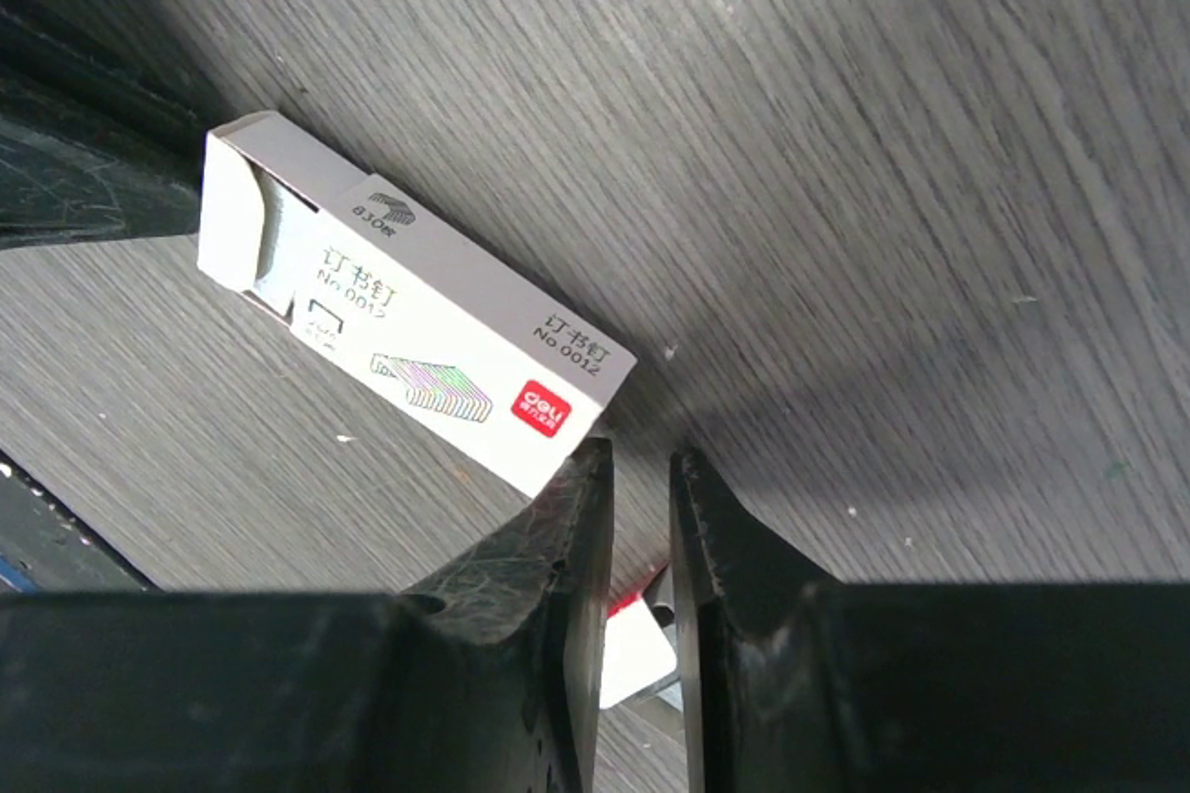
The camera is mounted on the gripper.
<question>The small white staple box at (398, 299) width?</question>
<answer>0.031 meters</answer>
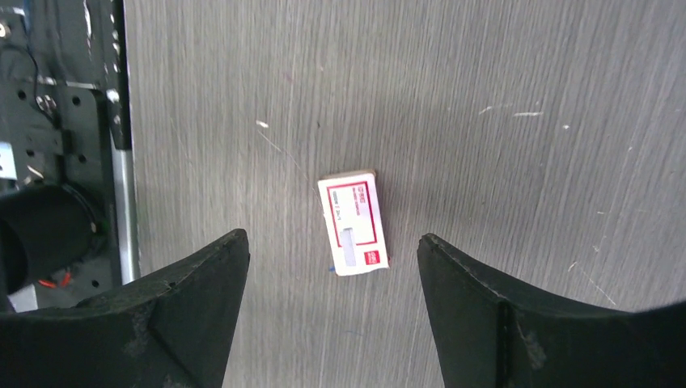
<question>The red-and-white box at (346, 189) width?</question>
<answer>0.036 meters</answer>
